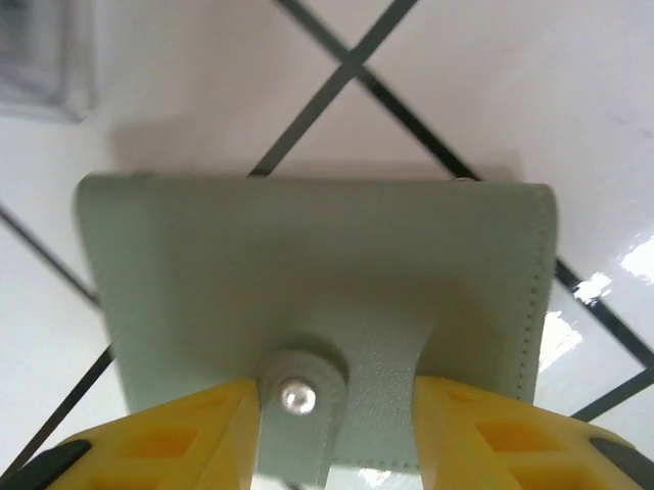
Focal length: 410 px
In the wrist view, how should the gripper be shifted to sit in line with the card holder at pixel (x=308, y=256) in centimetres?

Just 0.6 cm left and 3.2 cm up.

How far to go forward till I'm level with the card holder at pixel (x=308, y=256) in centimetres?

About 0.9 cm along the axis.

